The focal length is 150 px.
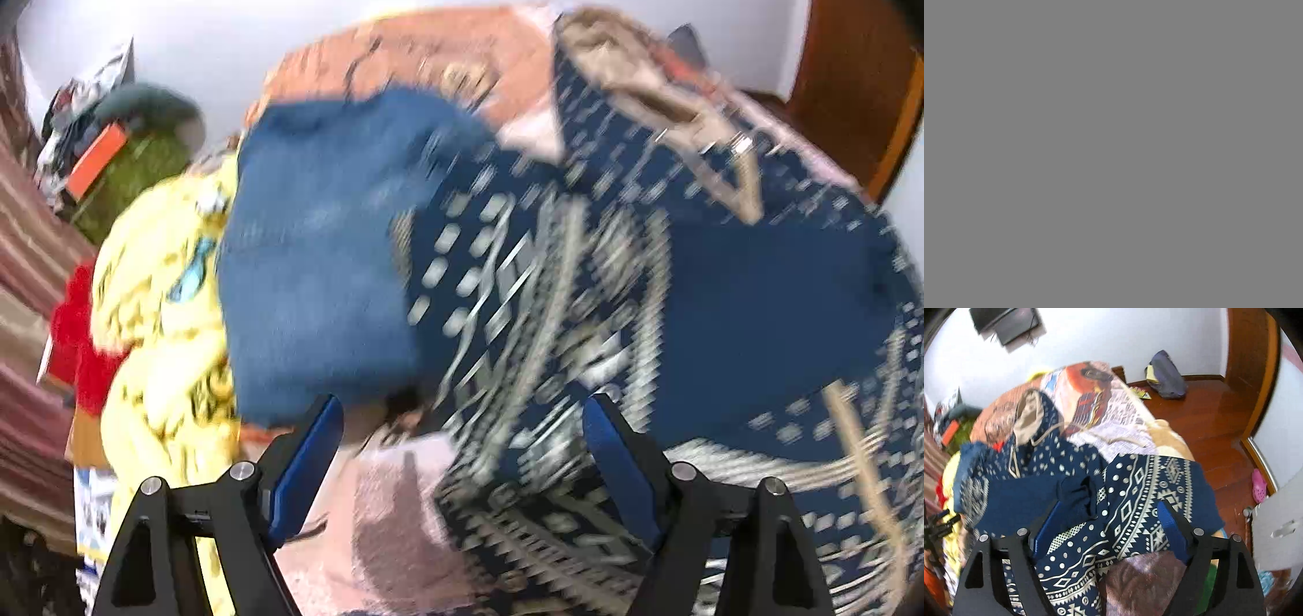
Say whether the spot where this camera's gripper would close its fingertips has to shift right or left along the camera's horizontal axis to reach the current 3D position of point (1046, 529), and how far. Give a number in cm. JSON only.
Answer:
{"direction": "left", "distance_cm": 3.8}

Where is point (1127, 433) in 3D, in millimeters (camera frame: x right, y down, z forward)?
(38, -63, 291)

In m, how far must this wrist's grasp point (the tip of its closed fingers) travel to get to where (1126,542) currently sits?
0.075

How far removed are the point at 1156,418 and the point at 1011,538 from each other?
1160 mm

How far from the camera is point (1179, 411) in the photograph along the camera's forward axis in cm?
105.9

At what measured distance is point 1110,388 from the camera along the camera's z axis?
18.98 inches

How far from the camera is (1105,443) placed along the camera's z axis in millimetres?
286

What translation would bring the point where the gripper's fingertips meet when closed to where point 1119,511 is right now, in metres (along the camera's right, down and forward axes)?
(0.012, 0.027, 0.061)

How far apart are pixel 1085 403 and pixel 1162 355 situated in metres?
1.078

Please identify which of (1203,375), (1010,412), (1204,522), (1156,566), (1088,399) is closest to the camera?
(1156,566)

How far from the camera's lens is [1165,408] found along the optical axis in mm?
1111

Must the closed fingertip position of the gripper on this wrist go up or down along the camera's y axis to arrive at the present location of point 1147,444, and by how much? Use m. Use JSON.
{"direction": "up", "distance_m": 0.073}

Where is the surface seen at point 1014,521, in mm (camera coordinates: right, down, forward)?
(-180, 108, 220)

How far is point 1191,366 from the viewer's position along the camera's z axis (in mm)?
1163

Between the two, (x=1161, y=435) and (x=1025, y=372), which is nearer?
(x=1161, y=435)

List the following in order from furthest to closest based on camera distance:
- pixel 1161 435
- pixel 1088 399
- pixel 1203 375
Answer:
pixel 1203 375 → pixel 1088 399 → pixel 1161 435

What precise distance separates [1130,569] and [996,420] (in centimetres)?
72.7

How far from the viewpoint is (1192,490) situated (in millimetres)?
203

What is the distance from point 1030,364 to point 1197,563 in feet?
5.072

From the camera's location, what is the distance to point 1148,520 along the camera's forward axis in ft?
0.577

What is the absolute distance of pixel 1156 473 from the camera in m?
0.216

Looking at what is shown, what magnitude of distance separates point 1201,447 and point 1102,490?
901 mm

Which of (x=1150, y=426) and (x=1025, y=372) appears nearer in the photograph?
(x=1150, y=426)

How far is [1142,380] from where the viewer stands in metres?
1.313

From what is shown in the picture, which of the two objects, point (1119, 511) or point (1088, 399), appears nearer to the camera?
point (1119, 511)

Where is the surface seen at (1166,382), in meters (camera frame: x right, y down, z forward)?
(0.505, -0.717, 1.068)

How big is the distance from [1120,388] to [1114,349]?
3.041ft
